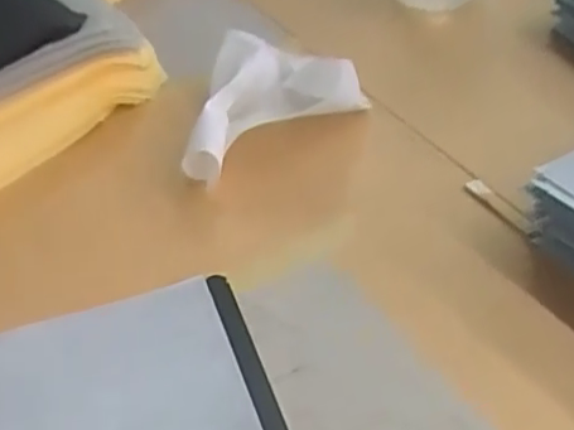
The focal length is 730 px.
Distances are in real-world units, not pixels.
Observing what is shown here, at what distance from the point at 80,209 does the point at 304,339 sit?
15.5 cm

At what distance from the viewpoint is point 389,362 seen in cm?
31.5

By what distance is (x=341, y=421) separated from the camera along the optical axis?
0.29 metres

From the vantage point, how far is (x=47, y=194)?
400 mm

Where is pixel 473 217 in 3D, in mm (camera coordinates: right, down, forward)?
(96, 1, 383)

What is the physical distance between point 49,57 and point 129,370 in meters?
0.20

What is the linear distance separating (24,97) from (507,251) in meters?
0.28

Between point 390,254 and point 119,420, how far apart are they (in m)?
0.15

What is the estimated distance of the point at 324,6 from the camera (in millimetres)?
943

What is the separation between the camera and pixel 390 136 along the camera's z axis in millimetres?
420

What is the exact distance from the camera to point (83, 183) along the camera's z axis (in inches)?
15.89

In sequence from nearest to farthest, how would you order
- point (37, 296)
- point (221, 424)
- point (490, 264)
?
point (221, 424), point (490, 264), point (37, 296)

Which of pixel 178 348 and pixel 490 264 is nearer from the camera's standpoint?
pixel 178 348

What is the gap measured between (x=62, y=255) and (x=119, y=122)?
9.4 cm

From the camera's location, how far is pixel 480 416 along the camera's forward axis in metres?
0.29

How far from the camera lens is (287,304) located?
1.120 feet

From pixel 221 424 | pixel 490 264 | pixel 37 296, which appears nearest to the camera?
pixel 221 424

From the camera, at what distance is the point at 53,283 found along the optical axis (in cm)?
40.8

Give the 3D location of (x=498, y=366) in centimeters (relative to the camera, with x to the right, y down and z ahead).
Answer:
(9.0, 6.4, 31.6)

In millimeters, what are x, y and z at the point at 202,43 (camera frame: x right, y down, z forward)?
(-83, -169, 719)

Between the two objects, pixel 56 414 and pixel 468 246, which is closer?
pixel 56 414

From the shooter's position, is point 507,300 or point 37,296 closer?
point 507,300

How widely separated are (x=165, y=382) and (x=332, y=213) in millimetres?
136
